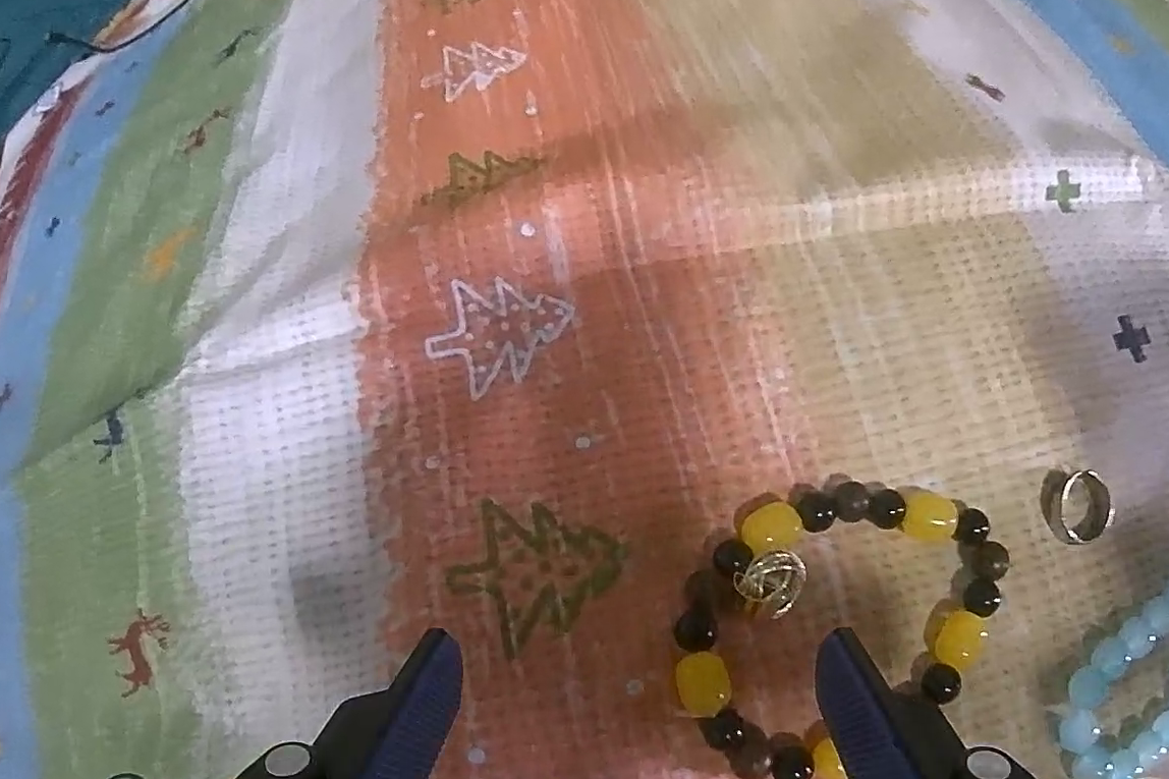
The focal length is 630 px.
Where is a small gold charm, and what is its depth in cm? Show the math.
Position in the image: (776, 576)
Endpoints: (747, 608), (799, 557)
Apparent size = √((799 − 747)² + (608 − 557)²) = 73 px
Real size ≈ 1.7 cm
Distance = focal length × real size ÷ apparent size = 630 × 1.7 ÷ 73 = 14.7 cm
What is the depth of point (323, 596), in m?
0.146
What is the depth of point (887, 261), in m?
0.163
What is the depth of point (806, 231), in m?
0.167
